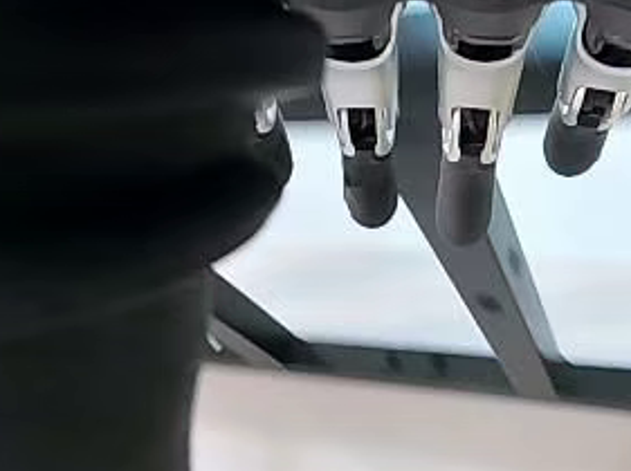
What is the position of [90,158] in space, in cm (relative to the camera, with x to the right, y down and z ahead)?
(-1.6, -0.6, 5.1)

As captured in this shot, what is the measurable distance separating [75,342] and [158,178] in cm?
1.4

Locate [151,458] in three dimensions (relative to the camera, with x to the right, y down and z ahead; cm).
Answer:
(-1.5, 2.0, 6.4)

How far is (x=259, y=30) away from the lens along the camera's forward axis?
53 millimetres

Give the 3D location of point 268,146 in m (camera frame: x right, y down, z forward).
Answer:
(-0.004, -0.008, 0.064)

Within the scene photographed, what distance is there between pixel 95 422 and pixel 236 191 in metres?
0.022

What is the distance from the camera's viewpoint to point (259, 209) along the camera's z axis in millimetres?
62

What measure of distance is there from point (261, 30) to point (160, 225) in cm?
1.7

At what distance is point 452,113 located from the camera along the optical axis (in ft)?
0.471

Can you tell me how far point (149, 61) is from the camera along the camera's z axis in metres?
0.048

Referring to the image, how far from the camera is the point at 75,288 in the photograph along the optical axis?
53 mm

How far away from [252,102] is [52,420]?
0.099ft

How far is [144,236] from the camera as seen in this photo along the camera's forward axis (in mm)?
55

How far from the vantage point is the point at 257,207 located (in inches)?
2.44

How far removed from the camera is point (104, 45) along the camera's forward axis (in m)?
0.046

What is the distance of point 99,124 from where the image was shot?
5.0 centimetres
